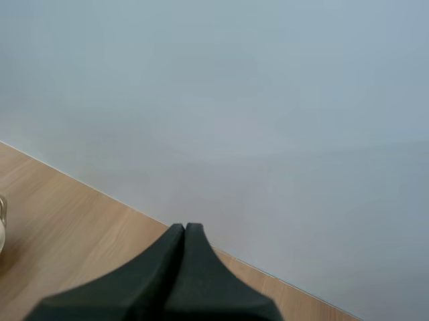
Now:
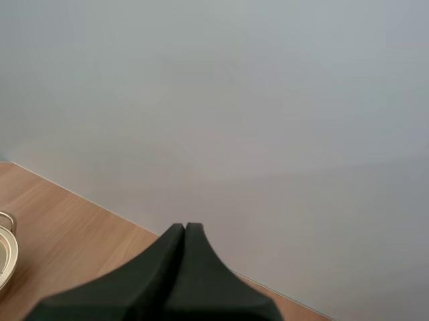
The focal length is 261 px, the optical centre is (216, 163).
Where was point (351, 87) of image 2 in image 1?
[367, 60]
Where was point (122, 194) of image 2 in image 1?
[113, 175]
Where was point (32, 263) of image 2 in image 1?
[19, 246]
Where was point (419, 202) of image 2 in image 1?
out of view
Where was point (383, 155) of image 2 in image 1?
[396, 139]
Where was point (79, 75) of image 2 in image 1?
[58, 42]
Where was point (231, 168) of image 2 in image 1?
[227, 149]
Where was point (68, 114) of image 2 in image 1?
[49, 87]
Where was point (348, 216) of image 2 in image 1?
[352, 204]
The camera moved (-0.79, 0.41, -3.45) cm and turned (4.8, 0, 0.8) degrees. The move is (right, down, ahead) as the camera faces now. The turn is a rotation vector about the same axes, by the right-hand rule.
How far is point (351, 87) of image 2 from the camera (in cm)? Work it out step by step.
Match in image 1: (367, 60)
Lens distortion: small
Without the rotation = (367, 60) rotated by (-4.8, 0, -0.8) degrees = (361, 83)
Shift in x = 361 − 351 = 10 px
Pixels from centre = 361 − 216 = 145 px
Depth = (focal length × move right − pixels from centre × move ahead) / shift = (261 × (-0.79) − 145 × (-3.45)) / 10 = (-206.19 − (-500.25)) / 10 = 294.06 / 10 = 29.4 cm
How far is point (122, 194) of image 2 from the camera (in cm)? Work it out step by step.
Match in image 1: (113, 175)
Lens distortion: small
Without the rotation = (113, 175) rotated by (-4.8, 0, -0.8) degrees = (113, 199)
Shift in x = 113 − 122 = -9 px, too small to triangulate
Depth by eye ≈ 58.4 cm
